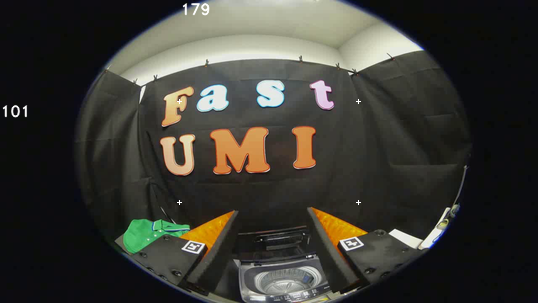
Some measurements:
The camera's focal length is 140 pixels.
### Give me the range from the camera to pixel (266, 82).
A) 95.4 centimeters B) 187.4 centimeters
A

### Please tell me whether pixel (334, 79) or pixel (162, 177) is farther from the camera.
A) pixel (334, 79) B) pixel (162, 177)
A

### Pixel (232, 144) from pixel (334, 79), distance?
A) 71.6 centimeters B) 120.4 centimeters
B

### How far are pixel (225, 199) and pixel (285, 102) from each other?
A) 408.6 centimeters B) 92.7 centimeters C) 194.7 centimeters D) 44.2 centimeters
B

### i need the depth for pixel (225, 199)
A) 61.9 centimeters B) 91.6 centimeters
B

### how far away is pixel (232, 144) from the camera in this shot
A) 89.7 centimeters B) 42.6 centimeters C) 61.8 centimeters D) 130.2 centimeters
A

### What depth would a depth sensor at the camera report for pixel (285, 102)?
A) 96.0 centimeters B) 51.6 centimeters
A

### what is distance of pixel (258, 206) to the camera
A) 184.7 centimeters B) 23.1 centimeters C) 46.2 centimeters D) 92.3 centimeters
D

